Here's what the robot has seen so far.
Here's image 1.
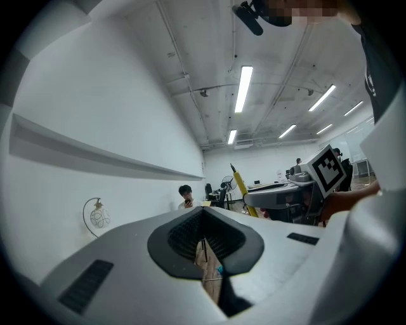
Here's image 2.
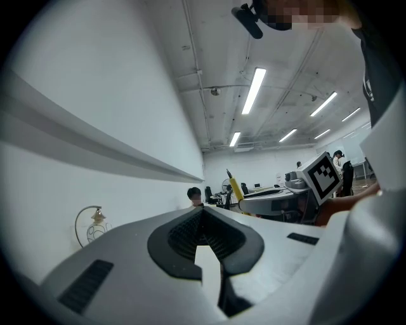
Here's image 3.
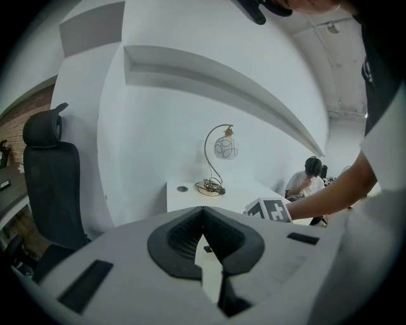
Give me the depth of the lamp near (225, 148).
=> 459 mm
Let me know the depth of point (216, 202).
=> 488 mm
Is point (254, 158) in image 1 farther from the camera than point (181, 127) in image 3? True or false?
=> True
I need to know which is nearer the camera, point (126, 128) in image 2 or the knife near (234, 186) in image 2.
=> The knife near (234, 186) in image 2
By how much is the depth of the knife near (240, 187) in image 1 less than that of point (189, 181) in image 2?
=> 2293 mm
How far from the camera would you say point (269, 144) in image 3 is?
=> 870 mm
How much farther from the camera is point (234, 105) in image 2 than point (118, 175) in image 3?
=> 2067 mm
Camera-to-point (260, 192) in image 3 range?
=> 666 mm
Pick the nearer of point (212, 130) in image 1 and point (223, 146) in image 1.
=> Point (212, 130) in image 1
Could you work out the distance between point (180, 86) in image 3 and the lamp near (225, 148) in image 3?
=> 459 mm
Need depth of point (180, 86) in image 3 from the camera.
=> 486 mm
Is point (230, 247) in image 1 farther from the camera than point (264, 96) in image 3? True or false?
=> False
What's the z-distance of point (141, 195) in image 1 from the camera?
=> 992 mm
